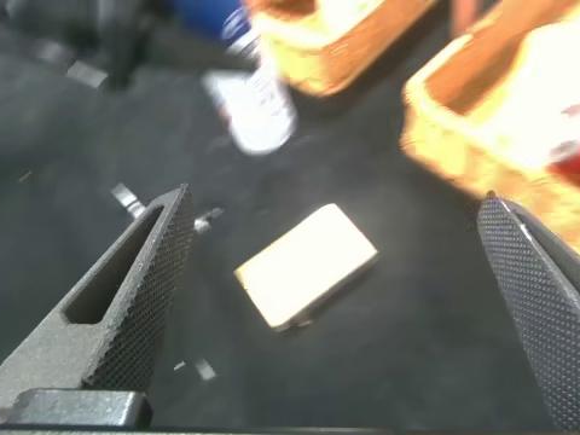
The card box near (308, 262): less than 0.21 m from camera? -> No.
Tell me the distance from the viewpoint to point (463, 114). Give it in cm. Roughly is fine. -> 38 cm.
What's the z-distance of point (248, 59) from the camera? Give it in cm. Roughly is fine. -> 27 cm.
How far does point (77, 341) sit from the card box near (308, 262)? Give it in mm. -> 254 mm.
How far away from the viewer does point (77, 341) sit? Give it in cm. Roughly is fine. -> 8 cm.
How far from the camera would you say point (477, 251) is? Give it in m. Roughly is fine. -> 0.31 m.
